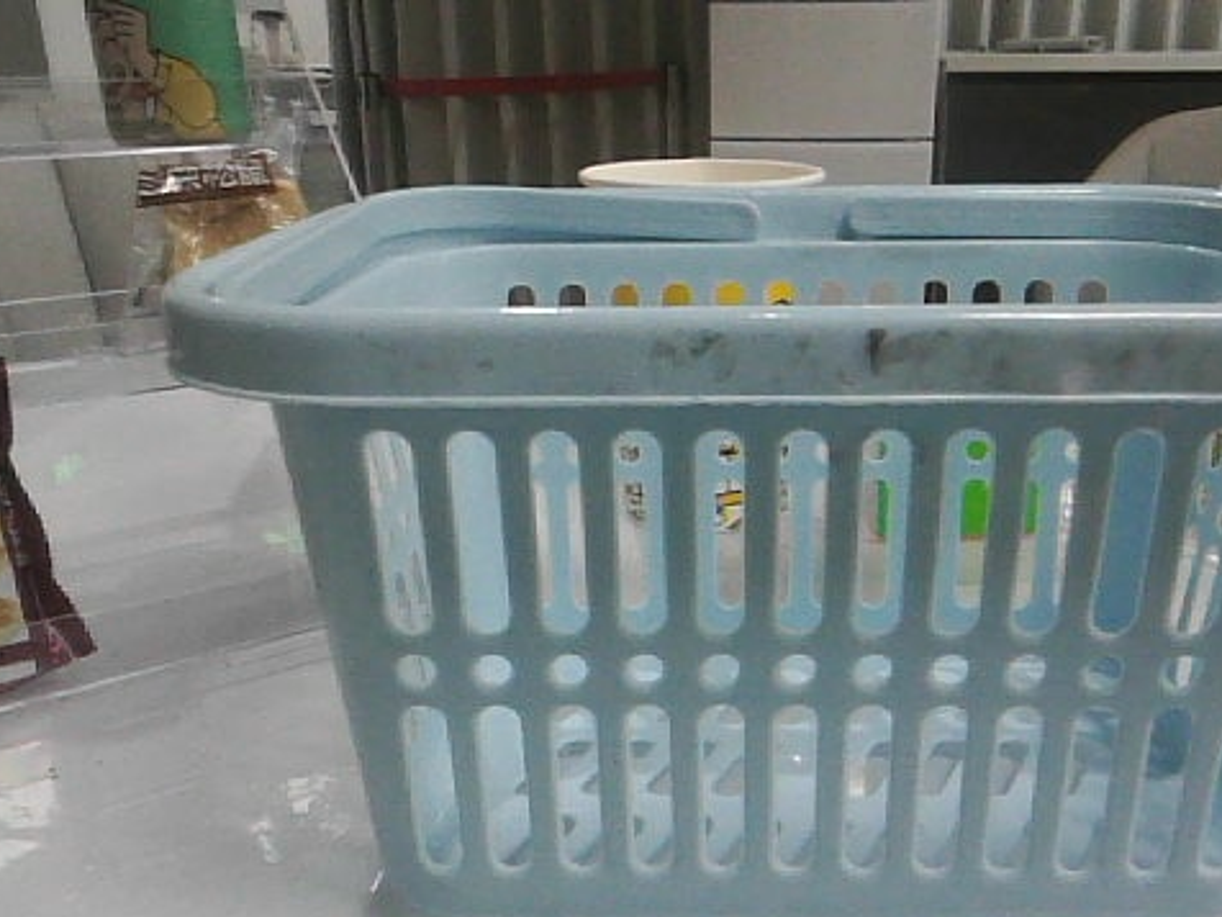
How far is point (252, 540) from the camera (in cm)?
64.4
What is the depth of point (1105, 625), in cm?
30.7
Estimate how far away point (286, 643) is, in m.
0.534
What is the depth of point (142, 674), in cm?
50.8
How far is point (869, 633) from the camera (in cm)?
30.9
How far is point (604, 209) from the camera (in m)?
0.459
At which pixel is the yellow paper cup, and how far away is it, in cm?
(643, 173), 66.9 cm
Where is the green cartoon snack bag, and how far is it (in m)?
(168, 70), 0.587 m
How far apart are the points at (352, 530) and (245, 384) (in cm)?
4.5
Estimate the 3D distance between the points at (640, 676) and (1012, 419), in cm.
11.0
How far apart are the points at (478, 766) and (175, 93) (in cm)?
43.4
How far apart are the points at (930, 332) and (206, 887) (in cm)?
27.5
